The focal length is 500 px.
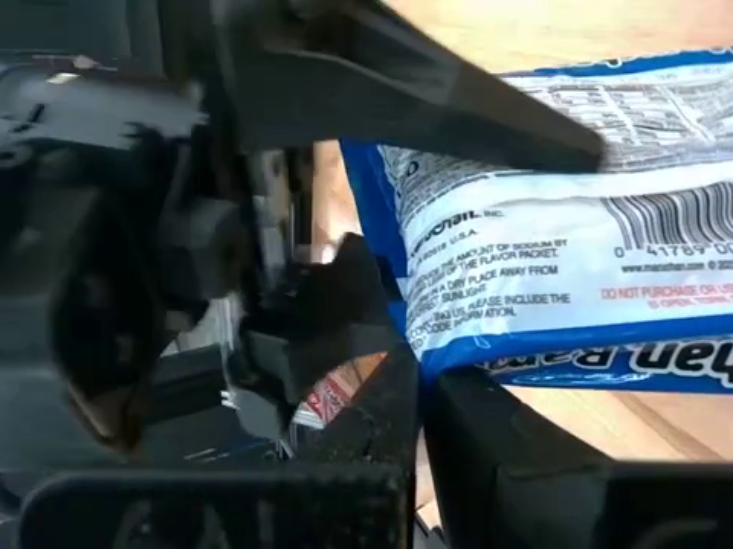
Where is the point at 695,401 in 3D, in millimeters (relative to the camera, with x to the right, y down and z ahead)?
(130, 50, 193)

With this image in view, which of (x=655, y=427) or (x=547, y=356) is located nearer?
(x=547, y=356)

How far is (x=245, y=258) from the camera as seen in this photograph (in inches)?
5.26

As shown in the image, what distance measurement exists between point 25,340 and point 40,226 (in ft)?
0.075

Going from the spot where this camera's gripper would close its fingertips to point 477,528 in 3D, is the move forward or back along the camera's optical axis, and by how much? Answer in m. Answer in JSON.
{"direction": "back", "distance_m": 0.044}

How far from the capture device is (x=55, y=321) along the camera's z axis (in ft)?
0.275

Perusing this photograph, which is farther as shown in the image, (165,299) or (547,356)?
(165,299)

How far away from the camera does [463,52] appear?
27.3 cm

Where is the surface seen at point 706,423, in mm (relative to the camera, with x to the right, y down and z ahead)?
(133, 58, 191)

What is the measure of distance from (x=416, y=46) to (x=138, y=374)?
100 millimetres

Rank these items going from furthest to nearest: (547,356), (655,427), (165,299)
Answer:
(655,427) > (165,299) > (547,356)

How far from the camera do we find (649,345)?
3.56 inches

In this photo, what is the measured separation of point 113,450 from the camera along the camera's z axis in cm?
10.1

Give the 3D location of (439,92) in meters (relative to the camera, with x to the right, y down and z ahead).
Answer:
(0.015, -0.039, 0.105)

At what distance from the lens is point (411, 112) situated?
0.333 ft

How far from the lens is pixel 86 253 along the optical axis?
94 millimetres

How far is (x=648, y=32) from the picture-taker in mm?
184

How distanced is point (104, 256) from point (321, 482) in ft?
0.281

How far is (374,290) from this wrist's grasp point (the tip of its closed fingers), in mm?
53

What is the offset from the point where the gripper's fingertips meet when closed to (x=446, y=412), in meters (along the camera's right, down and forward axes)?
(0.003, 0.003, -0.031)

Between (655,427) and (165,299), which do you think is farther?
(655,427)

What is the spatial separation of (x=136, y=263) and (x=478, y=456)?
0.089 metres

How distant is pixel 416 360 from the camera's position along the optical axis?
0.093 metres

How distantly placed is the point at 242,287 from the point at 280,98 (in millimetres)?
59

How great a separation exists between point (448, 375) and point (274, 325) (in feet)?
0.258

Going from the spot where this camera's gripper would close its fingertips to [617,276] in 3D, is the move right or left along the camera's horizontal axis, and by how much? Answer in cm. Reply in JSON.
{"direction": "right", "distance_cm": 3.7}

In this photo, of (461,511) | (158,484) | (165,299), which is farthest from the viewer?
(165,299)
